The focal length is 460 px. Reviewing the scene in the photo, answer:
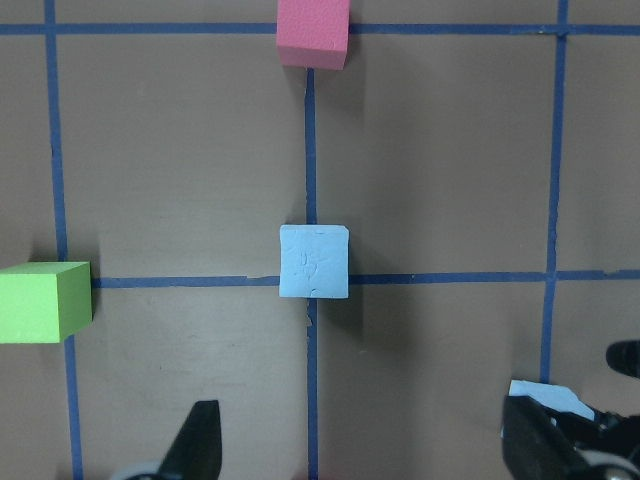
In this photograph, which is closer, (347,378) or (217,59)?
(217,59)

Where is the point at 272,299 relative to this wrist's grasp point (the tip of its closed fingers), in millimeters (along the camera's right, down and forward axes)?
(-62, 0, 301)

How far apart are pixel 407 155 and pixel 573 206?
17.4 cm

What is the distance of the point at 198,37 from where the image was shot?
0.432 metres

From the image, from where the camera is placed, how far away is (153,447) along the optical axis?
0.474 meters

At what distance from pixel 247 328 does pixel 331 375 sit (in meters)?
0.098

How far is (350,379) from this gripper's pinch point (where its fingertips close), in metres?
0.323

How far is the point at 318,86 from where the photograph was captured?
441 millimetres

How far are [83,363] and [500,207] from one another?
0.442 m

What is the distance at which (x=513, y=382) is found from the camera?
473mm

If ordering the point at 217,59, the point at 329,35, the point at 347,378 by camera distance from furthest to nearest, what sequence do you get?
the point at 347,378 > the point at 217,59 > the point at 329,35

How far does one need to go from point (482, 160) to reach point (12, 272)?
439mm

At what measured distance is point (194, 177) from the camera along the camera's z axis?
0.446 m

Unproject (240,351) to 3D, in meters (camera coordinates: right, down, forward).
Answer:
(-0.082, 0.110, 0.466)

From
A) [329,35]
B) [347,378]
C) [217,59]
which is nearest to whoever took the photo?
[329,35]

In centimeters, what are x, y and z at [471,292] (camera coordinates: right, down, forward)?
(15.0, 5.1, 46.6)

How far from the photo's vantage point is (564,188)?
45.8 centimetres

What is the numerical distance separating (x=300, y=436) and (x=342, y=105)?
33.5cm

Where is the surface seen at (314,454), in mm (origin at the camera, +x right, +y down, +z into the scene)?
(-8, 220, 480)

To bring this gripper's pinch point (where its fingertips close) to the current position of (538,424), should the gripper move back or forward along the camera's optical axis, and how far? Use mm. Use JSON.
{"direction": "back", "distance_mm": 36}

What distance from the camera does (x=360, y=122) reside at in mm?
445

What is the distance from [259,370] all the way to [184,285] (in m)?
0.114

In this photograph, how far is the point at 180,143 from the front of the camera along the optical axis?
1.450 feet

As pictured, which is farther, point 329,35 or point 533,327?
point 533,327

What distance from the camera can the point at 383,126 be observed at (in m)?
0.446

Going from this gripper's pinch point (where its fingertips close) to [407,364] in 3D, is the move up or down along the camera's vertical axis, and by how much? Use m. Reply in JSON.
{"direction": "down", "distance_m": 0.068}
